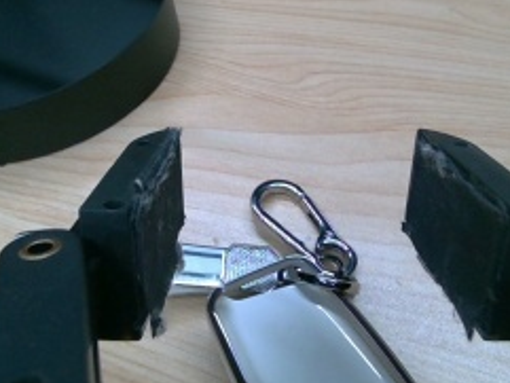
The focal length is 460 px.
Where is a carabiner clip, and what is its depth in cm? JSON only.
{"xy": [333, 257], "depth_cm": 15.6}
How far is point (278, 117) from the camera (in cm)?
20.1
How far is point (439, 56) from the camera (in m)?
0.222
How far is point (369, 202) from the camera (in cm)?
17.0
